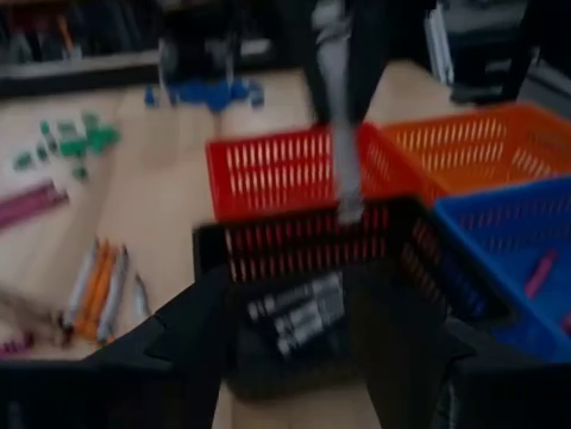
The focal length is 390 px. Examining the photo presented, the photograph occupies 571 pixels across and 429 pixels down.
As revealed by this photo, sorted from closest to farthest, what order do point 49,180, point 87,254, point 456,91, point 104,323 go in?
point 104,323 → point 87,254 → point 49,180 → point 456,91

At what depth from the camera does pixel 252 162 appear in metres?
0.352

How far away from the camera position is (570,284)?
10.94 inches

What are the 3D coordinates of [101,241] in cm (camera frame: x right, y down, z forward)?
(-16.0, 2.3, 32.3)

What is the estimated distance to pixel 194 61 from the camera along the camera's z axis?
608 mm

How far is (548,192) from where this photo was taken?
10.69 inches

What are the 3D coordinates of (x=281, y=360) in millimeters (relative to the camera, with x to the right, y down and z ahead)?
(-3, 88, 231)

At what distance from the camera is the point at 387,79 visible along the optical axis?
0.610 meters

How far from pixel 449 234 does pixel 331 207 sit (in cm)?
7.4

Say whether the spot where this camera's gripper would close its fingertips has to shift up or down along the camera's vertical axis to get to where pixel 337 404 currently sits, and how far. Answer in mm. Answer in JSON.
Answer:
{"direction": "down", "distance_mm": 85}

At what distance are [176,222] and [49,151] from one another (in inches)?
9.33

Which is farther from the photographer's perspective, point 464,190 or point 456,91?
point 456,91

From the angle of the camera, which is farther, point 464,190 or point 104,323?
point 464,190

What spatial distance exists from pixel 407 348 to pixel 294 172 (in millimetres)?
299

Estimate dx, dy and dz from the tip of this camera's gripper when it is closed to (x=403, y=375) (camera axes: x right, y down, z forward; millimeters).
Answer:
(20, 11, -35)

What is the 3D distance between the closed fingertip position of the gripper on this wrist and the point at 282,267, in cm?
17.0

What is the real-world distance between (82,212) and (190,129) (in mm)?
188

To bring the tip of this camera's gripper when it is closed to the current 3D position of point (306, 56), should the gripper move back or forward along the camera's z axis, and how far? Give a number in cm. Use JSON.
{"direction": "forward", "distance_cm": 3.1}

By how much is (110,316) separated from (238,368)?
9.7 cm

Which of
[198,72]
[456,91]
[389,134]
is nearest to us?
[389,134]

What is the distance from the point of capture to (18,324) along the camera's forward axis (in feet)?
0.818

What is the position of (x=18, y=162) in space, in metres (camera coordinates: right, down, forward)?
(-0.313, -0.061, 0.428)

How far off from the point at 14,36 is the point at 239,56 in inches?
127.79

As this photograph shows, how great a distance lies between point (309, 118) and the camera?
50.3cm

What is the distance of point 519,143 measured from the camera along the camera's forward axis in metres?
0.382

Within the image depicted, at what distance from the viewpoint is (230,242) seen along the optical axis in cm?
25.8

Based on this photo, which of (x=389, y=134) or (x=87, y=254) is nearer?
(x=87, y=254)
